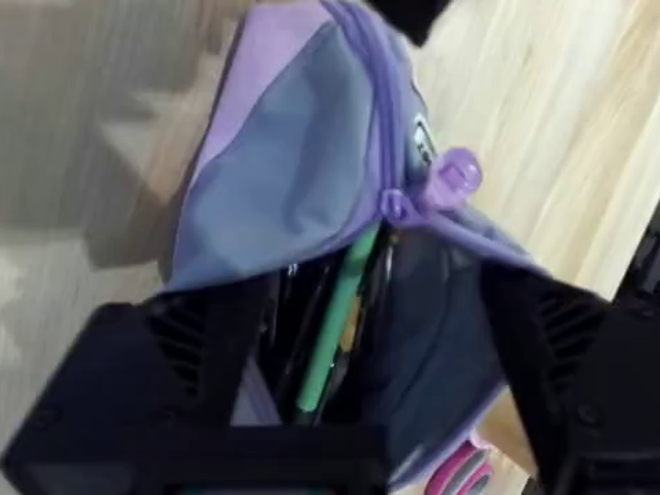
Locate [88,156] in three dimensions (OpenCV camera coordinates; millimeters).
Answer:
(-91, -35, 198)

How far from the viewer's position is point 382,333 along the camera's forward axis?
0.209 meters

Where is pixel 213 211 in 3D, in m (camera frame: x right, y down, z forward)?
(-0.042, -0.013, 0.187)

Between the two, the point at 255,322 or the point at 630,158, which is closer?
the point at 255,322

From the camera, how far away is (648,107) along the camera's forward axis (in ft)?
1.283

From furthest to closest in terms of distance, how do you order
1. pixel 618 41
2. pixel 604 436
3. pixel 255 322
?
pixel 618 41 → pixel 255 322 → pixel 604 436

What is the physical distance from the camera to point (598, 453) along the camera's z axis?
0.118m

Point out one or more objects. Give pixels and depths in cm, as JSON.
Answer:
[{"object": "green pen", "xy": [340, 323], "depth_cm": 20.6}]

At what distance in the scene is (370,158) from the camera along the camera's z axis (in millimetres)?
183

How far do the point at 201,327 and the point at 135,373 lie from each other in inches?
1.05

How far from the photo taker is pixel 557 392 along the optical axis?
13.7 cm

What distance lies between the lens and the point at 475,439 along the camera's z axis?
39.1 centimetres

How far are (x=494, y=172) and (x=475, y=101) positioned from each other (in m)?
0.053

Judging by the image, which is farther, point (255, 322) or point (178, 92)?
point (178, 92)

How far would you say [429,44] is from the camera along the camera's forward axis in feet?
0.851

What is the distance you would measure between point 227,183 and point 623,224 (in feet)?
1.276

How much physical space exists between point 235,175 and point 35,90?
73mm

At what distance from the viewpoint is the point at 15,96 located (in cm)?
18.1
